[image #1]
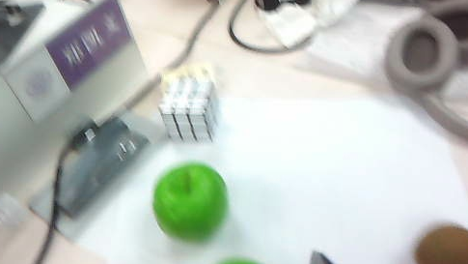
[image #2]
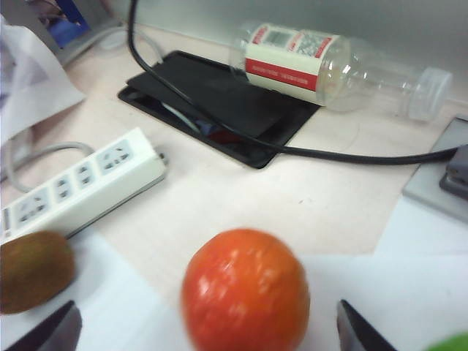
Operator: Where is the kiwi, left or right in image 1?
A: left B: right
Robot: B
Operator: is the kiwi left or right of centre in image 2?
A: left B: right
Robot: A
